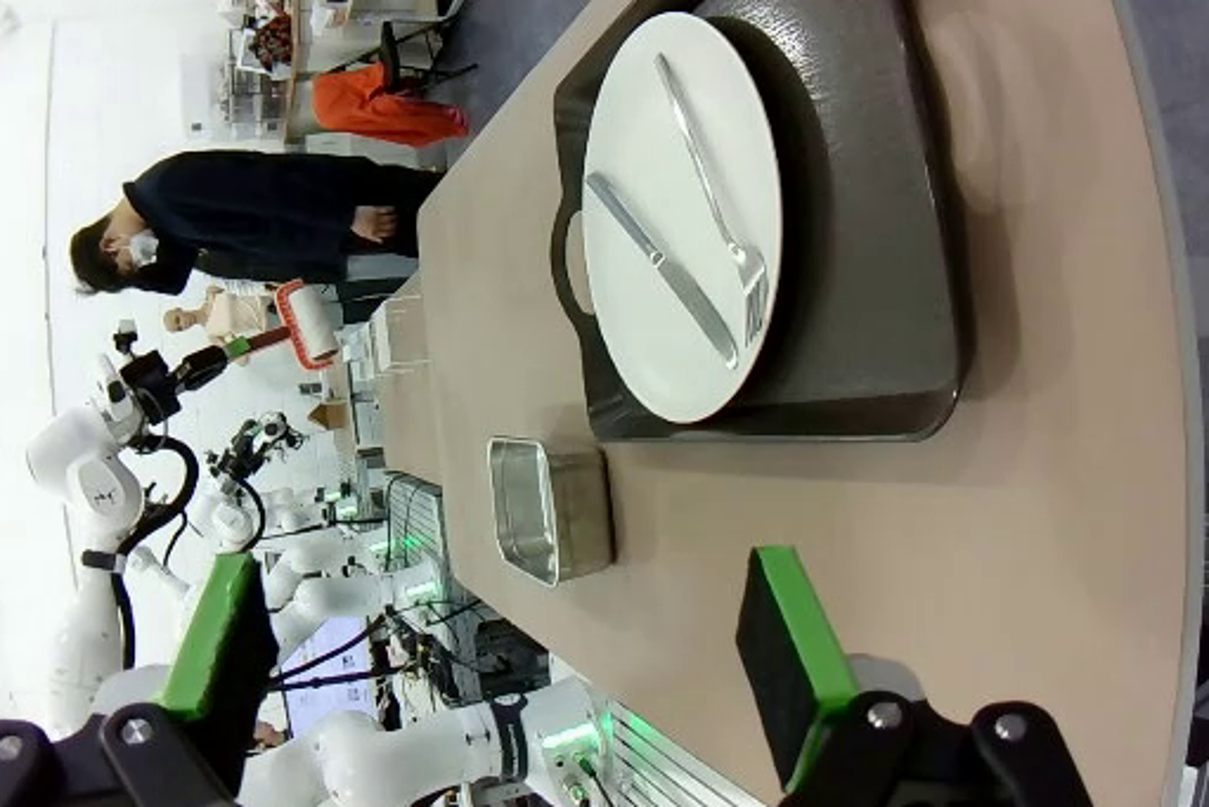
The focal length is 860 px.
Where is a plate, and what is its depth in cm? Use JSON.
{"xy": [663, 353], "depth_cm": 56.5}
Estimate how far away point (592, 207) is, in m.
0.650
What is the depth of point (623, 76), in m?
0.574
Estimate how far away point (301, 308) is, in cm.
120.3
